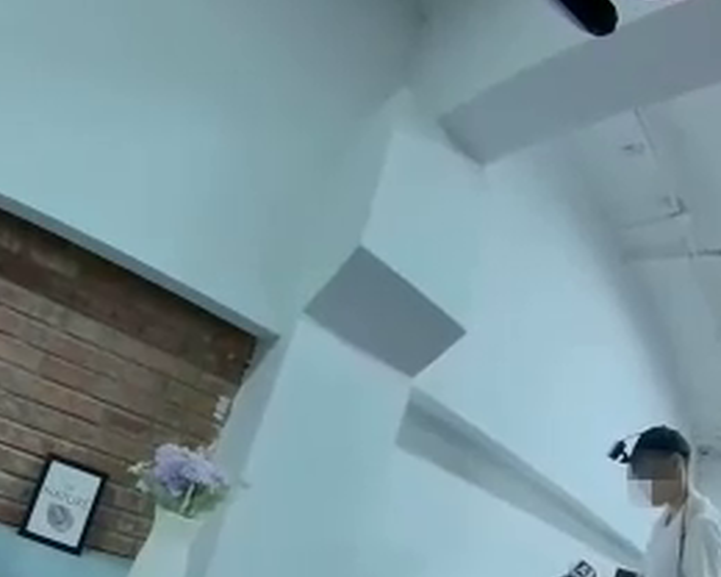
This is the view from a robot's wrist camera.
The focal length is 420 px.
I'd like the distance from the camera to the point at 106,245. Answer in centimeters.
81.5 cm
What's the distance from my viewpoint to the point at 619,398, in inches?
93.0 in
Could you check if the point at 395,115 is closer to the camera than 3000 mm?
yes
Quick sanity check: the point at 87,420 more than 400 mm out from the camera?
yes
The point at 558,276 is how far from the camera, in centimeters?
204.3 cm
